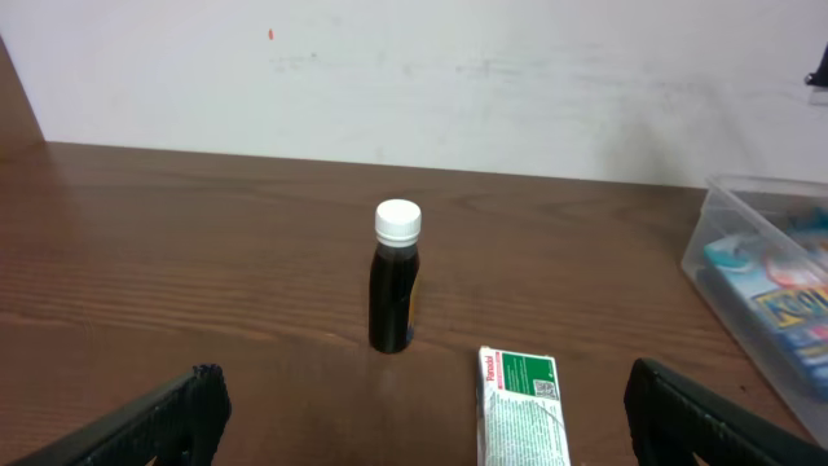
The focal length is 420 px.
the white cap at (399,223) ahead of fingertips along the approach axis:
173 millimeters.
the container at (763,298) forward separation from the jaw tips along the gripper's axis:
205 millimeters.
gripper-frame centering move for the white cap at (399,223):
Left: 11 millimeters; down: 40 millimeters.
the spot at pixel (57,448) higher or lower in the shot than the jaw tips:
Lower.
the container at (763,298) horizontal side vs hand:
Right.
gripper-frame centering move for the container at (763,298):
Right: 277 millimeters; down: 120 millimeters.
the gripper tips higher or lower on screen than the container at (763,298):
Lower.
